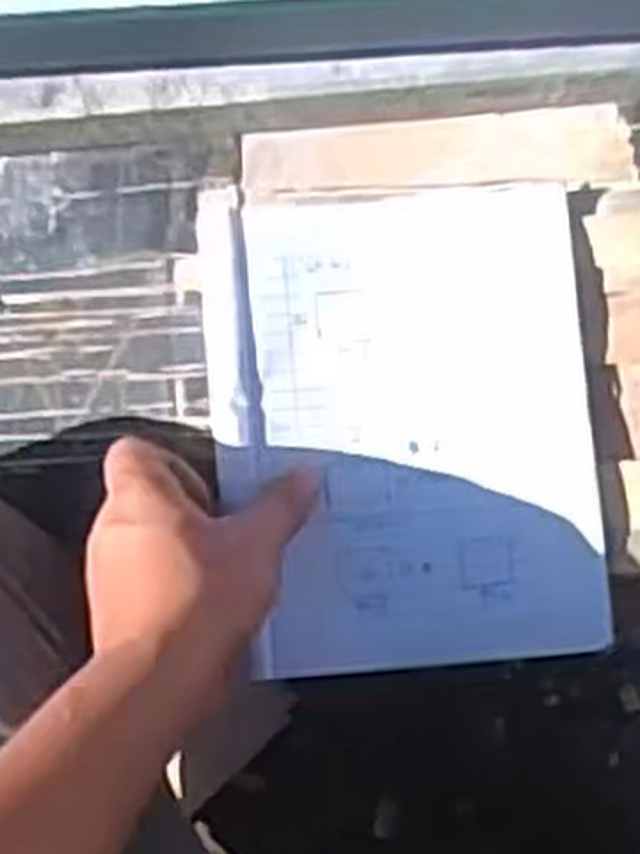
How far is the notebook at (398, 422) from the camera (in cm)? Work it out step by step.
Edges: (410, 193), (410, 670)
Real span ≈ 20.3 cm
Span in pixels = 670 - 193 = 477 px
Focal length ≈ 1380 px
Depth = focal length × real span / span in pixels = 1380 × 20.3 / 477 = 58.7 cm
